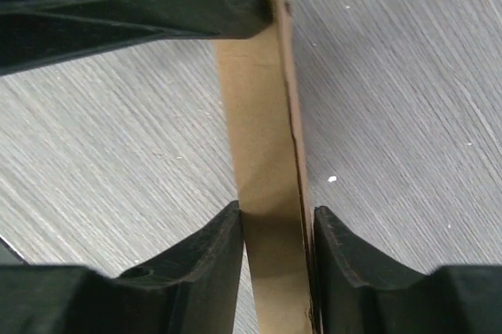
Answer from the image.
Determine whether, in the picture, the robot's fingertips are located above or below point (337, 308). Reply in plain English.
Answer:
In the picture, the robot's fingertips are above point (337, 308).
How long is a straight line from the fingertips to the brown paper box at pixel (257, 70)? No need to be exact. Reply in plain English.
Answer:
Right now, the brown paper box at pixel (257, 70) is 0.06 m from the gripper tips.
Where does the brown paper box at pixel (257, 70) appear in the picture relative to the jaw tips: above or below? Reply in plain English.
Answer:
The brown paper box at pixel (257, 70) appears above the jaw tips in the picture.
